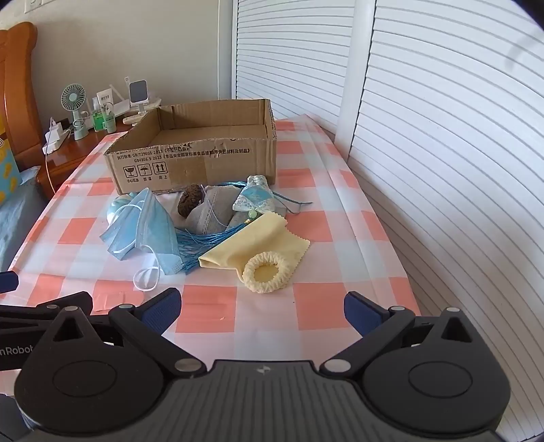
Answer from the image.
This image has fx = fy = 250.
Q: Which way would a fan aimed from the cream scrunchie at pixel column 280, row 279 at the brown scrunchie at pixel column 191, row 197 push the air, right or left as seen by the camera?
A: left
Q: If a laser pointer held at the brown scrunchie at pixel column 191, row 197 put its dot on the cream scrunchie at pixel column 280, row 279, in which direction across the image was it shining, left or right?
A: right
